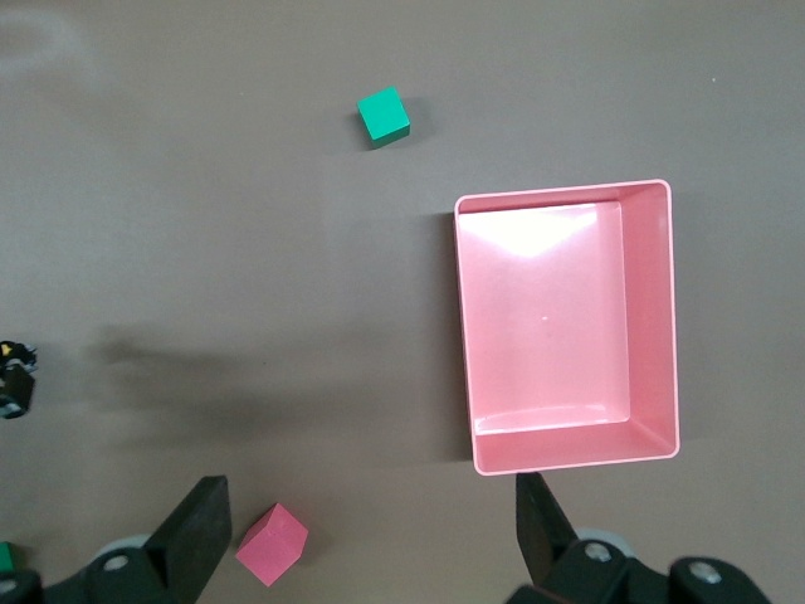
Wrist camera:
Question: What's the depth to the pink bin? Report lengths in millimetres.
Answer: 640 mm from the camera.

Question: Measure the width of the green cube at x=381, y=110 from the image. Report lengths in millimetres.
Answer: Close to 49 mm.

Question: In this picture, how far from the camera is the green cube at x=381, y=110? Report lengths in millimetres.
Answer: I'd say 572 mm.

